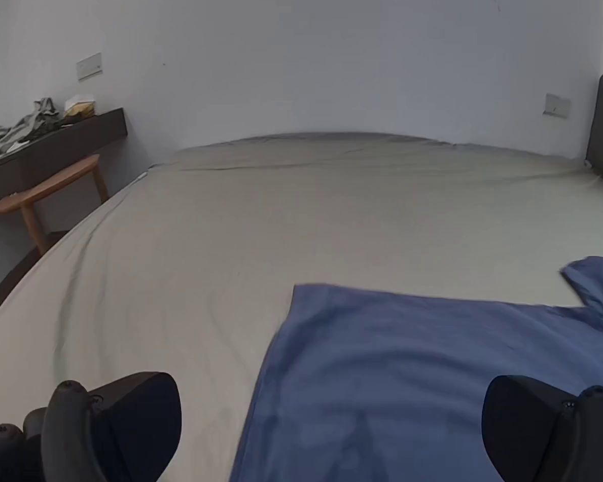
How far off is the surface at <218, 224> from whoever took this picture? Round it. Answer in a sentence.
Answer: In camera coordinates, the surface at <218, 224> has a depth of 57 cm.
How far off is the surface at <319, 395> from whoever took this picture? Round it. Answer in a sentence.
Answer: In camera coordinates, the surface at <319, 395> has a depth of 26 cm.
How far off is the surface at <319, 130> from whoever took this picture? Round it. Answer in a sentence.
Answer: In camera coordinates, the surface at <319, 130> has a depth of 111 cm.
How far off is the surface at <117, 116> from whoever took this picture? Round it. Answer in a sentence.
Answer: In camera coordinates, the surface at <117, 116> has a depth of 108 cm.
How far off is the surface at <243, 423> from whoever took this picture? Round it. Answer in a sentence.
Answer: In camera coordinates, the surface at <243, 423> has a depth of 24 cm.
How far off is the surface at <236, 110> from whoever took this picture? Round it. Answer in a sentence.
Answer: In camera coordinates, the surface at <236, 110> has a depth of 109 cm.
